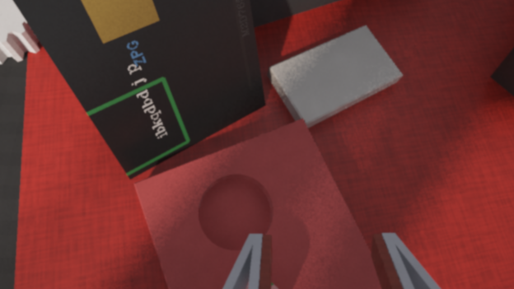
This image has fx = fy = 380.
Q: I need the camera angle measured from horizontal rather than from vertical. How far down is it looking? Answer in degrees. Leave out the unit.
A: 71
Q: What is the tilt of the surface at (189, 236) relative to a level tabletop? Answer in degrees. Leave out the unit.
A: 0
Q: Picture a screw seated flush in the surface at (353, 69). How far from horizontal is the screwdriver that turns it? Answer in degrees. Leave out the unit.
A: 90
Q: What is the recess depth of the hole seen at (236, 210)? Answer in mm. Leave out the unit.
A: 7
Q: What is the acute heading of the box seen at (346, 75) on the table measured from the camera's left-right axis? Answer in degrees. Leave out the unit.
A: 29
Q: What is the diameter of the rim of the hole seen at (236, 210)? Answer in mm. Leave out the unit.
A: 32
